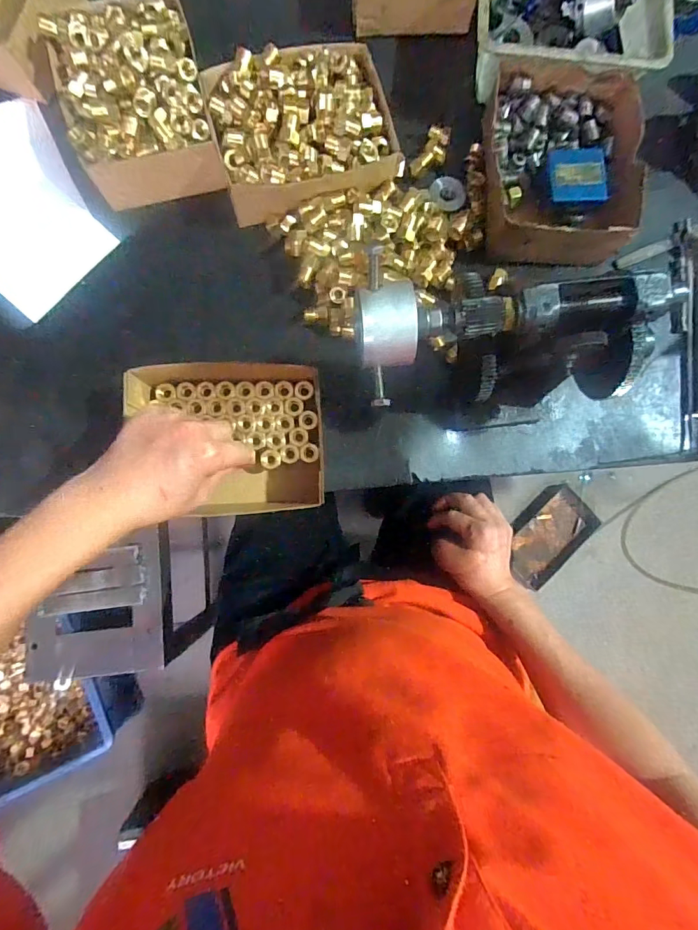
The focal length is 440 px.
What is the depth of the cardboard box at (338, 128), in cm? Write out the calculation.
Edges: (219, 151), (386, 102)
Actual size ≈ 15.9 cm
Apparent size = √((386 − 219)² + (151 − 102)²) = 174 px
Distance from the camera = focal length × actual size / apparent size = 440 × 15.9 / 174 = 40.2 cm
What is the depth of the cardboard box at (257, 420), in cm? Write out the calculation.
Edges: (123, 416), (321, 416)
Actual size ≈ 17.3 cm
Apparent size = 321 − 123 = 198 px
Distance from the camera = focal length × actual size / apparent size = 440 × 17.3 / 198 = 38.4 cm
